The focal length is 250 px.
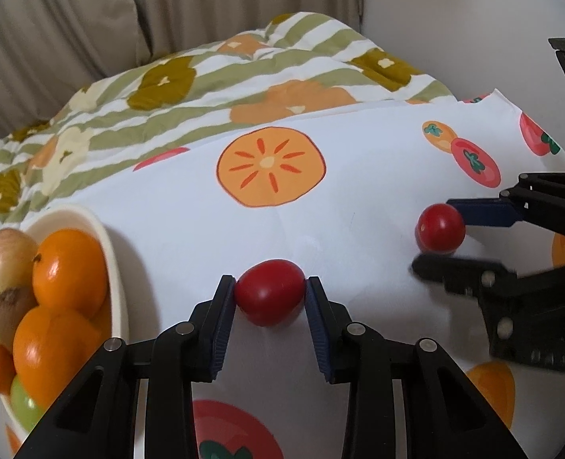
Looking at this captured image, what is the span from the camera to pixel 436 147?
18.1 centimetres

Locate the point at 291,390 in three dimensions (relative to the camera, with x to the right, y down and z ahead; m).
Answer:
(0.006, 0.082, 0.105)

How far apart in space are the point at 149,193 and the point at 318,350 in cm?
17.0

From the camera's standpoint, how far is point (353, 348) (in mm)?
73

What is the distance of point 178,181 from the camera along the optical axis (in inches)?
7.10

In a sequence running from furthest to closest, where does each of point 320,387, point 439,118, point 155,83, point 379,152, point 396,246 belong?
point 155,83, point 439,118, point 379,152, point 396,246, point 320,387

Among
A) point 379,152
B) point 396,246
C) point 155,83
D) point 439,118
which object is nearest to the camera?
point 396,246

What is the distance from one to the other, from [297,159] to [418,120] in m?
0.140

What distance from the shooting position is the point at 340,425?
0.093 m

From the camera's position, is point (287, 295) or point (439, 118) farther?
point (439, 118)

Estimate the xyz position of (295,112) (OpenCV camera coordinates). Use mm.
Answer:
(29, -250, 482)

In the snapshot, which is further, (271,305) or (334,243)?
(334,243)

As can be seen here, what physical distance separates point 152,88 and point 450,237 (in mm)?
830

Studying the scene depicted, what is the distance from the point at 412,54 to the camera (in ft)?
2.332

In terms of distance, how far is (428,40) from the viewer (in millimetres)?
591

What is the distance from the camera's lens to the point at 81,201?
0.186 m

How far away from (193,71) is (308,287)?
70.8 cm

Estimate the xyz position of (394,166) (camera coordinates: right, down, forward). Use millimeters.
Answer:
(87, -48, 172)

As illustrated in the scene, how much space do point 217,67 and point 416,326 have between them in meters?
0.706

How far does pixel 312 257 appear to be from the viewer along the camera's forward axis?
0.463 ft

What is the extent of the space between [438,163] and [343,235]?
114 millimetres

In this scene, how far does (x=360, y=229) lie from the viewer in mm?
148

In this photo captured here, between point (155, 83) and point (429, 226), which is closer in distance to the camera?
point (429, 226)
